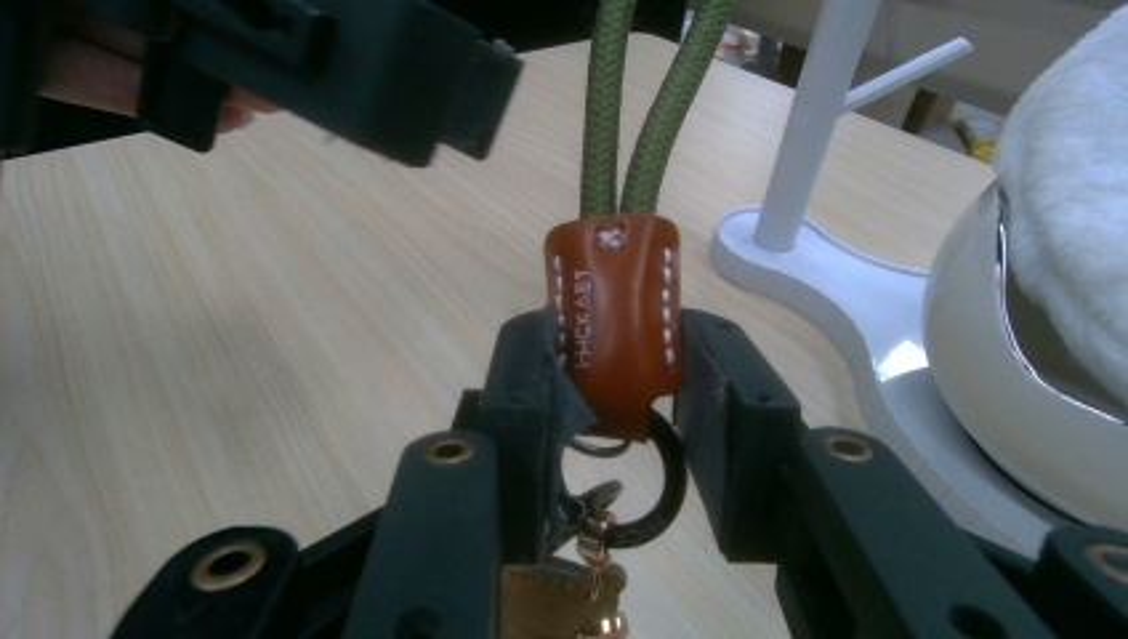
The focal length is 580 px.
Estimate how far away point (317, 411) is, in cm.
21.6
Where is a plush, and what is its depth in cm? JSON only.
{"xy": [1062, 139], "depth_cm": 15.7}
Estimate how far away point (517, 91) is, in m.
0.45
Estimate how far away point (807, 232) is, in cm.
29.7
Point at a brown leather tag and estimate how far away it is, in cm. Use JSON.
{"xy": [613, 264], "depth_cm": 8.8}
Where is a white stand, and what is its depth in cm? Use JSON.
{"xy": [855, 294], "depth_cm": 26.0}
